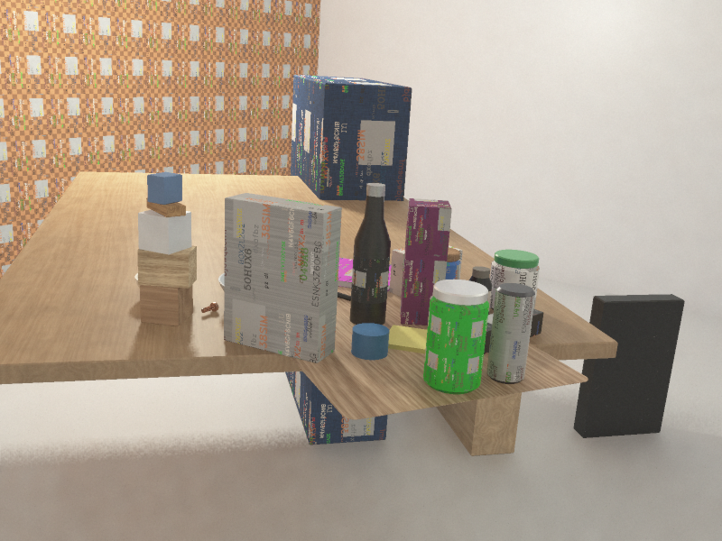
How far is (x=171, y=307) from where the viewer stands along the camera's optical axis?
1.175 meters

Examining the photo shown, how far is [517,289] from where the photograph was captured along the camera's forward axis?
1019 mm

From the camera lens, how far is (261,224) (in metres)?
1.060

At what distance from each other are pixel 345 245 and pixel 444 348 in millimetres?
788

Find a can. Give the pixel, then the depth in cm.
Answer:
(510,333), 101.9 cm

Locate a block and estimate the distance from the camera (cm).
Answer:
(168, 208), 112.7 cm

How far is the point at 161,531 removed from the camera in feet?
6.584

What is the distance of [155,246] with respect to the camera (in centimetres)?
114.9

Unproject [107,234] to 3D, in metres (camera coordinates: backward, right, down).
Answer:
(-1.710, -0.578, -0.081)

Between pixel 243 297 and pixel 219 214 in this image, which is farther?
pixel 219 214

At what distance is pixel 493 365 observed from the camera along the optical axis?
3.425 feet

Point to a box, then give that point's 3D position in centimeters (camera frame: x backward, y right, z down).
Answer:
(282, 275), at (-106.4, -11.2, 0.7)

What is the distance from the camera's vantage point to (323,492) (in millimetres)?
2227

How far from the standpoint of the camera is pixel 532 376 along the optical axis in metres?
1.074

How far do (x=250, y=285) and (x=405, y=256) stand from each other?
277 mm

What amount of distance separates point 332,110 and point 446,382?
1361 mm

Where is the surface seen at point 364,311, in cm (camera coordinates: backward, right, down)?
(-122.4, 0.5, 6.7)

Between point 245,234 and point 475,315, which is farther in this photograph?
point 245,234

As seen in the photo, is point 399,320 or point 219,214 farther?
point 219,214

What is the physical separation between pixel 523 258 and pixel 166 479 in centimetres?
143.1
